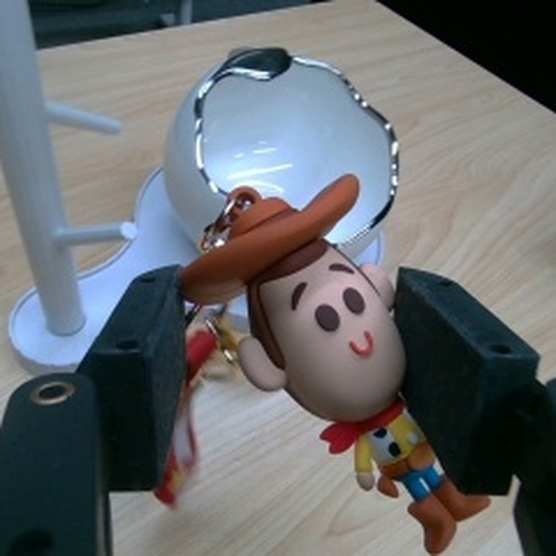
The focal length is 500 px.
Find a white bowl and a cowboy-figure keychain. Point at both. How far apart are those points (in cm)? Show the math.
White bowl: pixel (276, 130), depth ≈ 34.4 cm
Cowboy-figure keychain: pixel (320, 350), depth ≈ 9.3 cm
Difference in the image plane ≈ 11.5 cm
Depth difference = 34.4 - 9.3 = 25.1 cm
Straight-line distance = √(difference in the image plane² + depth difference²) = √(11.5² + 25.1²) = 27.6 cm
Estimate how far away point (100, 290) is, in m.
0.288
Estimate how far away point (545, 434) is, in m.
0.065
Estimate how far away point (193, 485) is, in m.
0.241
